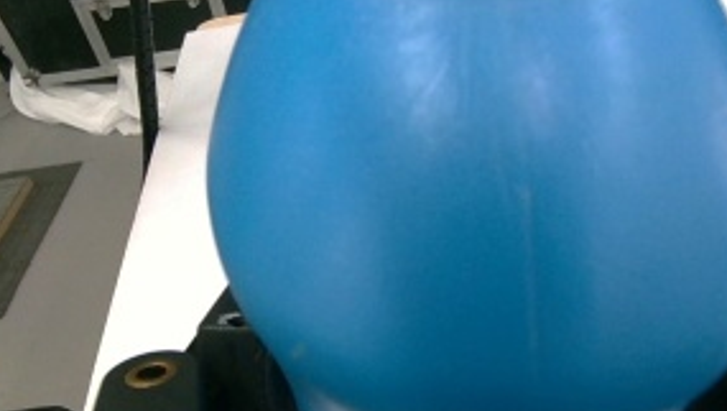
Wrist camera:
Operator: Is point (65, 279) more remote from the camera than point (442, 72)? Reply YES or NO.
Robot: YES
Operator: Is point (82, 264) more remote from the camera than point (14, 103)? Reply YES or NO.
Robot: NO
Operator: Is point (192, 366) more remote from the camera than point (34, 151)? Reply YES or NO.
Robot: NO
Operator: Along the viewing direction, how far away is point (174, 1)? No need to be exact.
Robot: 1.8 m
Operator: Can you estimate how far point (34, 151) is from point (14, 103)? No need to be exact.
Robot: 0.3 m
